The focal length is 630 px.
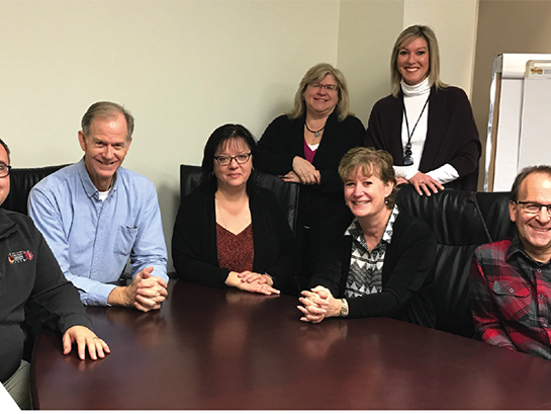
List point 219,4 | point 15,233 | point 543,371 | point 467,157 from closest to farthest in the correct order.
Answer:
1. point 543,371
2. point 15,233
3. point 467,157
4. point 219,4

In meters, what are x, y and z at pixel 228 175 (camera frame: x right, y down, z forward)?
(-0.21, -0.14, 2.88)

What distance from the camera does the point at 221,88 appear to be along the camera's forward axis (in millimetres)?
3907

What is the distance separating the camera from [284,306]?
7.29 feet

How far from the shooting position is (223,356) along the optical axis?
1.70m

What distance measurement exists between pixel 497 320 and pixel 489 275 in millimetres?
158

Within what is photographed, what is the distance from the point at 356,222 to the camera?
98.9 inches

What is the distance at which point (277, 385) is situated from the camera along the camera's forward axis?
153 cm

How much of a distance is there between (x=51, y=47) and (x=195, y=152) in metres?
1.05

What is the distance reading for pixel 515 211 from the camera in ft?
6.93

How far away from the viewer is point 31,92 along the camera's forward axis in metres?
3.11

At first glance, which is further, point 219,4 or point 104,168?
point 219,4

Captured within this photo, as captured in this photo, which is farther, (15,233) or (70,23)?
(70,23)

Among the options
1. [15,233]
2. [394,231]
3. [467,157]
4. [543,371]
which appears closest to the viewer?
[543,371]

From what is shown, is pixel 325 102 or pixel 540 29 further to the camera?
pixel 540 29

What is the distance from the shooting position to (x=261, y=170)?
3481 millimetres

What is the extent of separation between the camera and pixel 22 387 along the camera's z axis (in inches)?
74.5

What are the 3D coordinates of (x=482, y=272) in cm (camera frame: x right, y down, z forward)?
(71, 23, 216)

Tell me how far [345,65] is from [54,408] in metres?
3.46

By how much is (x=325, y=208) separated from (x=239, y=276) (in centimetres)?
97

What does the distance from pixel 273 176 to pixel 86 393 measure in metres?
2.03

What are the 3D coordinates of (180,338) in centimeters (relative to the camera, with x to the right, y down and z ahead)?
(-28, 38, 186)

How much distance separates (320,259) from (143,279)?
73cm
